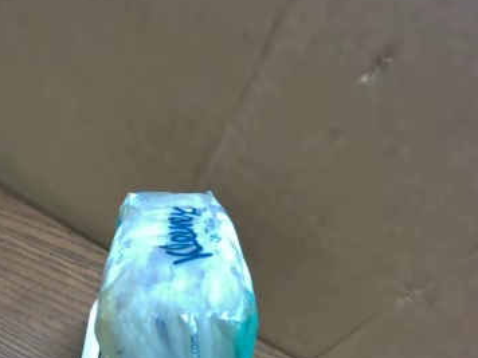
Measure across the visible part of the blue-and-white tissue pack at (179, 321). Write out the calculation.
Actual span ≈ 2.7 cm
Endpoints: (97, 321), (257, 321)
Apparent span = 257 - 97 = 160 px
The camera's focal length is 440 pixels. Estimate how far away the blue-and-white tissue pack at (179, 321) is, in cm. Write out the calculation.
Distance = focal length × actual span / apparent span = 440 × 2.7 / 160 = 7.4 cm
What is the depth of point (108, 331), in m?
0.07
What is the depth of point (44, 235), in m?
0.34
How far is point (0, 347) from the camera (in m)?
0.28
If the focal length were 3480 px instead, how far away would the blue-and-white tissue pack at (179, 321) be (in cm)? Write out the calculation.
Distance = focal length × actual span / apparent span = 3480 × 2.7 / 160 = 58.7 cm
